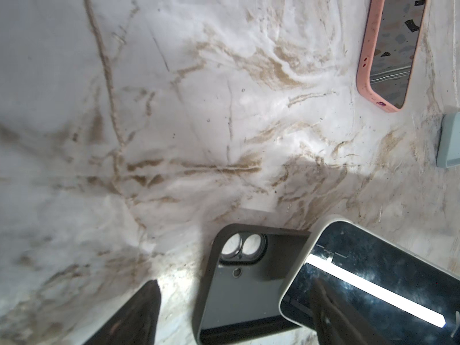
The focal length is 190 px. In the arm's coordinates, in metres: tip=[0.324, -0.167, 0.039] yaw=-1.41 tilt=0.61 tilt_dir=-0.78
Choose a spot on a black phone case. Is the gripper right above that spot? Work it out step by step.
Black phone case: at (236, 310)
Where the gripper would land: (211, 266)
Offset right in the picture: about 0.020 m
Offset up in the picture: about -0.038 m
Picture right, in the arm's axes = (cos(yaw), sin(yaw)) = (cos(-1.41), sin(-1.41)) = (0.160, -0.987)
Picture up, in the arm's axes = (-sin(yaw), cos(yaw)) = (0.987, 0.160)
Move = offset right * picture right + offset up * picture up = 0.020 * (0.160, -0.987) + (-0.038) * (0.987, 0.160) = (-0.034, -0.026) m
New position = tip + move = (0.324, -0.167) + (-0.034, -0.026) = (0.290, -0.193) m
Length of the move = sqrt((-0.034)^2 + (-0.026)^2) = 0.043 m
Lined up (within 0.02 m)? 0.043 >= 0.02, so no
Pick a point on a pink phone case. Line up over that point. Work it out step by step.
Pink phone case: at (376, 15)
Where the gripper would land: (211, 266)
Offset right in the picture: about 0.147 m
Offset up in the picture: about 0.170 m
Picture right, in the arm's axes = (cos(yaw), sin(yaw)) = (cos(-1.41), sin(-1.41)) = (0.160, -0.987)
Picture up, in the arm's axes = (-sin(yaw), cos(yaw)) = (0.987, 0.160)
Move = offset right * picture right + offset up * picture up = 0.147 * (0.160, -0.987) + 0.170 * (0.987, 0.160) = (0.191, -0.118) m
New position = tip + move = (0.324, -0.167) + (0.191, -0.118) = (0.515, -0.285) m
Length of the move = sqrt(0.191^2 + (-0.118)^2) = 0.225 m
Lined up before the move (within 0.02 m)? 0.225 >= 0.02, so no
